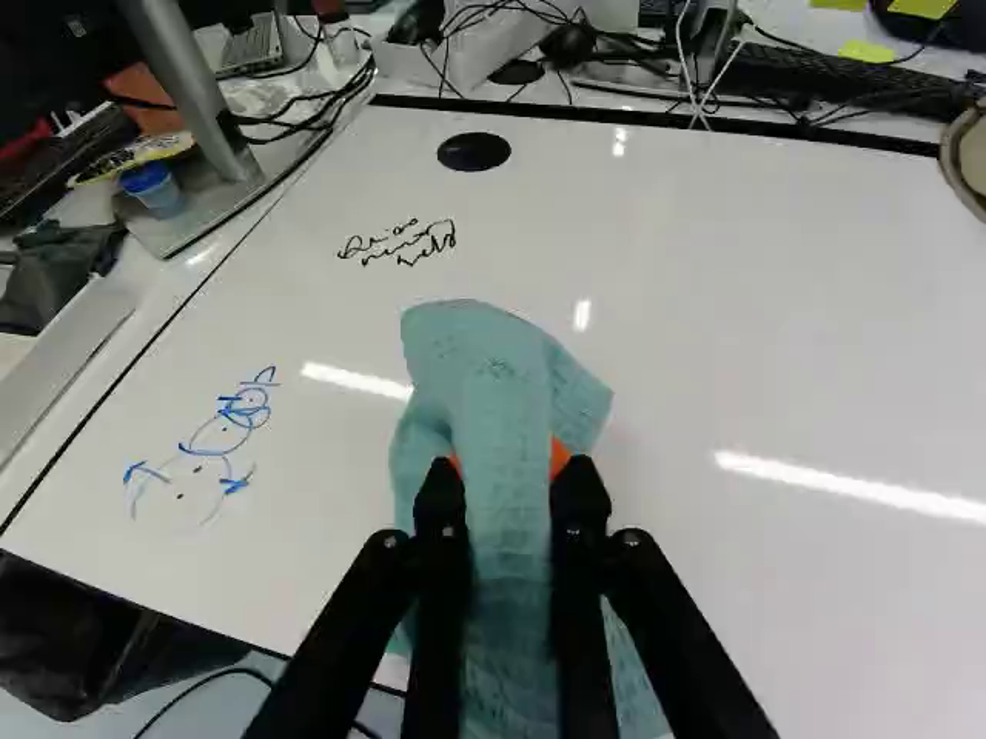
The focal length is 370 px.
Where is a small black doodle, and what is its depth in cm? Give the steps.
Pixel: (409, 234)
Opposite edges: (347, 242), (455, 242)
Apparent span = 455 − 347 = 108 px
Physical span ≈ 10.8 cm
Distance = focal length × physical span ÷ apparent span = 370 × 10.8 ÷ 108 = 37.0 cm
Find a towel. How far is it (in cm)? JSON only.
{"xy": [498, 385], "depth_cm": 13.6}
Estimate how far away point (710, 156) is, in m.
0.426
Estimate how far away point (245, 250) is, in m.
0.359
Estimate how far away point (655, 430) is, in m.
0.248
